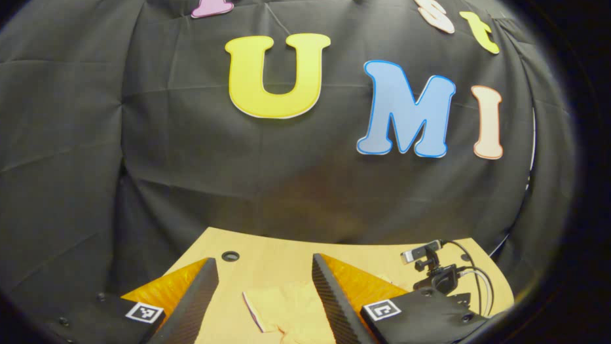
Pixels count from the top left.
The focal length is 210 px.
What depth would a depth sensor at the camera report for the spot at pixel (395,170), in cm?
68 cm
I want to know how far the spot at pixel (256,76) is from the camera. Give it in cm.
64 cm
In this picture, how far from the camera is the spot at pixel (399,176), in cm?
69 cm
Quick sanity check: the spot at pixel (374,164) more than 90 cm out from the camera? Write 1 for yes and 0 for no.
0
